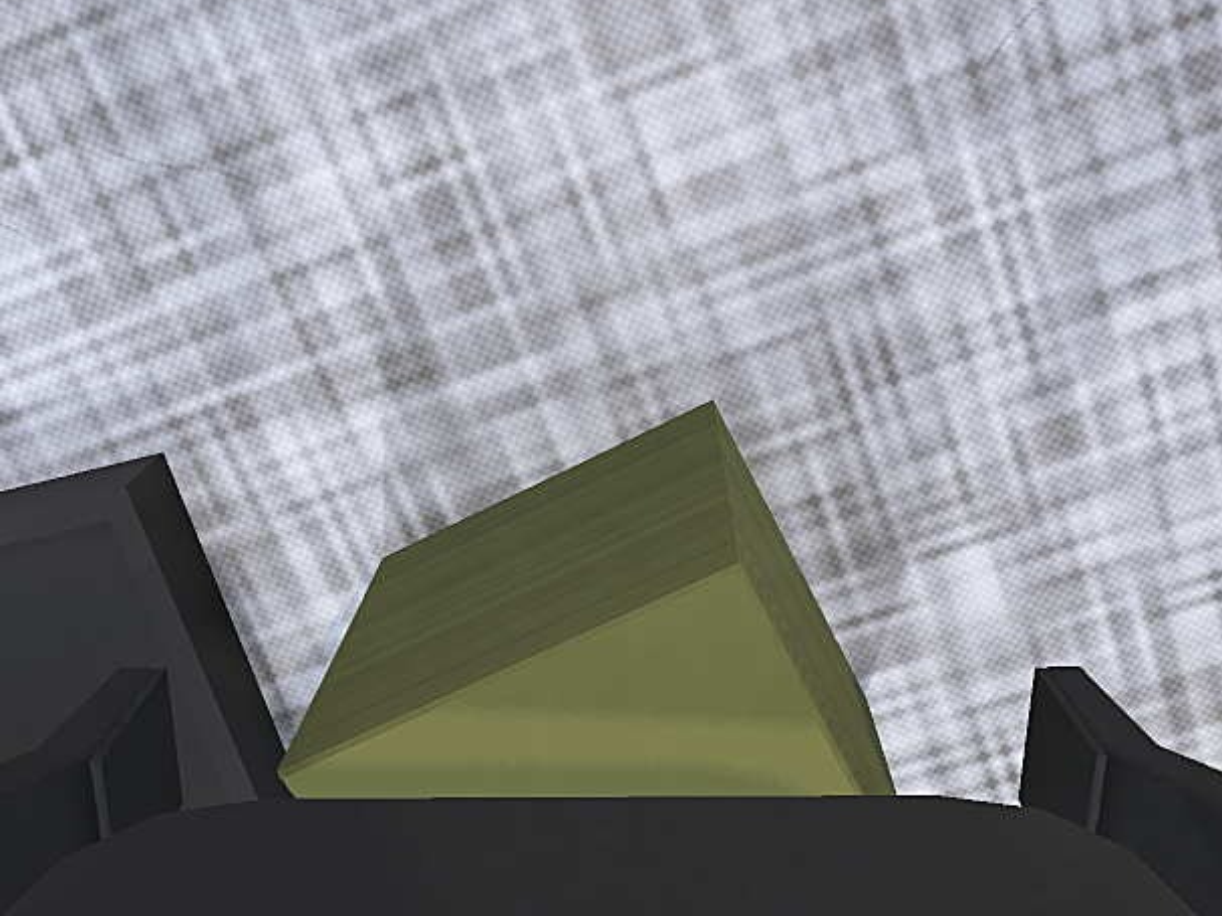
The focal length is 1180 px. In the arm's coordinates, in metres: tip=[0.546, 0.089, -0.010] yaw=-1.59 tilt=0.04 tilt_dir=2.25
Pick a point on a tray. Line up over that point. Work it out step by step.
Tray: pixel (107, 625)
Going straight down, the gripper lands at: (615, 577)
Offset right in the picture ≈ -0.076 m
Offset up in the picture ≈ -0.007 m
Picture right, in the arm's axes = (cos(yaw), sin(yaw)) = (cos(-1.59), sin(-1.59)) = (-0.019, -1.000)
Picture up, in the arm's axes = (-sin(yaw), cos(yaw)) = (1.000, -0.019)
Move = offset right × picture right + offset up × picture up = -0.076 × (-0.019, -1.000) + (-0.007) × (1.000, -0.019) = (-0.006, 0.076) m
New position = tip + move = (0.546, 0.089) + (-0.006, 0.076) = (0.540, 0.165) m
Length of the move = √((-0.006)² + 0.076²) = 0.076 m
Lined up to begin with (within 0.02 m)? 0.076 ≥ 0.02, so no
